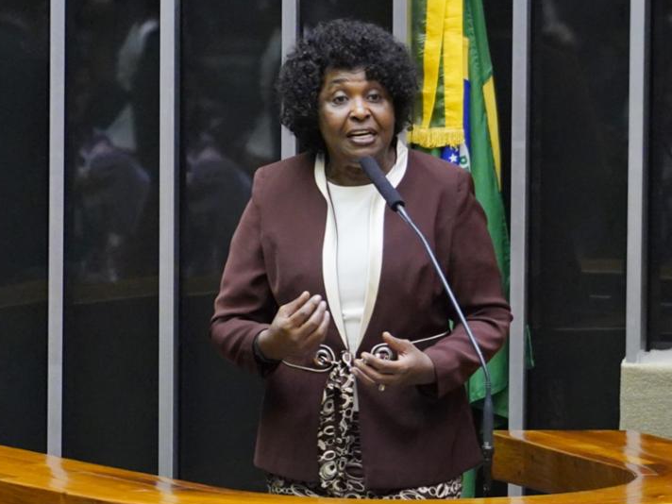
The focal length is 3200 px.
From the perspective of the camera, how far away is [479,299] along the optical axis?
6569mm

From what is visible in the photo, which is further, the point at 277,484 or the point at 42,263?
the point at 42,263

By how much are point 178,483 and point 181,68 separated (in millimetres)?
5042

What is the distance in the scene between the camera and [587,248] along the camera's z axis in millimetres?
10455

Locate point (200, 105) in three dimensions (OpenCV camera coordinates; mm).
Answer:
(-465, -504, 11009)

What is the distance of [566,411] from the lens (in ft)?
34.5

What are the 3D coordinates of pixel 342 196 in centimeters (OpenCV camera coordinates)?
(1, -11, 665)

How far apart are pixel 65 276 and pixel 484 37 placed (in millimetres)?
1962

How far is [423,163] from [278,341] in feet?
2.30

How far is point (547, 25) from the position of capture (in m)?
10.5

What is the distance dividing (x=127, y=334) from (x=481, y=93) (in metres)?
1.89

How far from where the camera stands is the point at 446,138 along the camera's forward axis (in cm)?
948

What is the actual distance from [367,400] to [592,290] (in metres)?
4.14

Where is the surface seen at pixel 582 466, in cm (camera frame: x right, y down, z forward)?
(53, 46, 682)

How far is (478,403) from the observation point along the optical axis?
9.60m

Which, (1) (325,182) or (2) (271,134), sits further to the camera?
(2) (271,134)

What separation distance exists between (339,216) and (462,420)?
0.49m

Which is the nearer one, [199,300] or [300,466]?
[300,466]

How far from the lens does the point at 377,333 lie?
21.0ft

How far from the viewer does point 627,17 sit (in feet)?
34.1

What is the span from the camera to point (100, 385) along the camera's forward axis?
11.1 m
